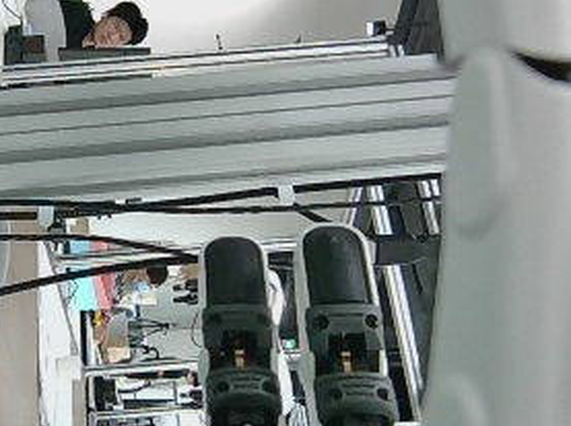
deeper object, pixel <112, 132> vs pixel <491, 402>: pixel <112, 132>
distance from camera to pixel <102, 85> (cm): 51.1
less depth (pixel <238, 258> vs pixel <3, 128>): pixel <238, 258>
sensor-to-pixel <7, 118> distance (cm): 49.5
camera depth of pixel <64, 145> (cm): 49.3
